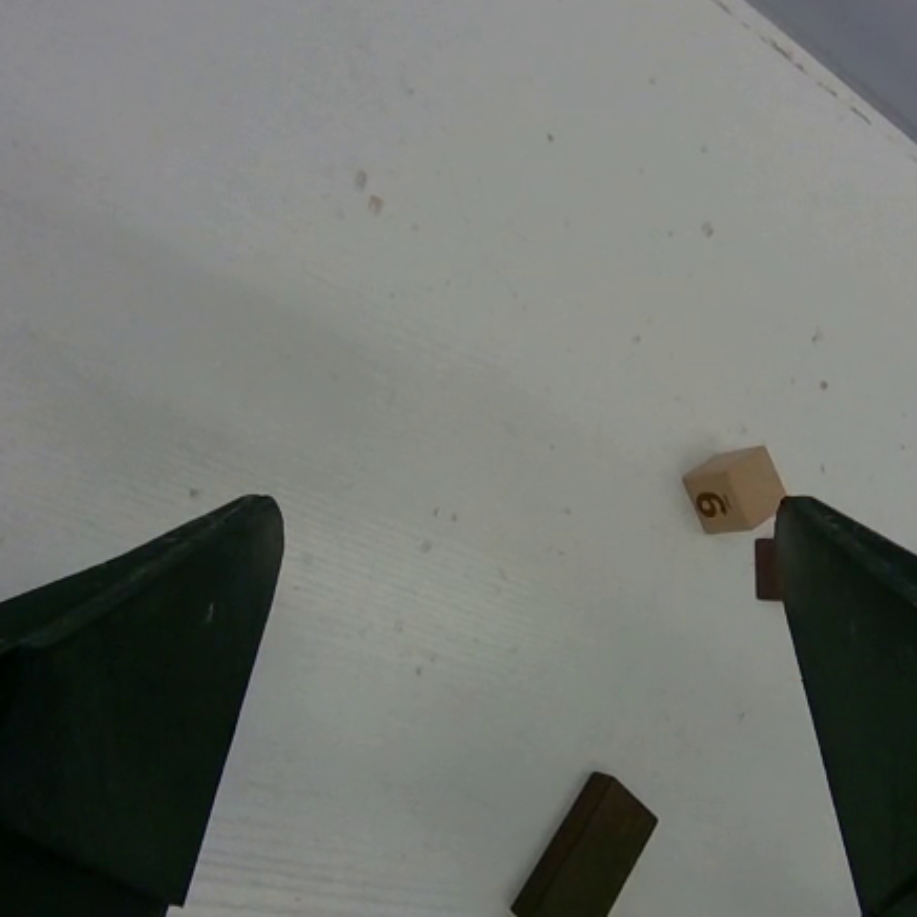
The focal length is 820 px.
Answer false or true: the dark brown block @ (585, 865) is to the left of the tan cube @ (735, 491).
True
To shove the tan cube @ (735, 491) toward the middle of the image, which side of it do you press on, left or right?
Right
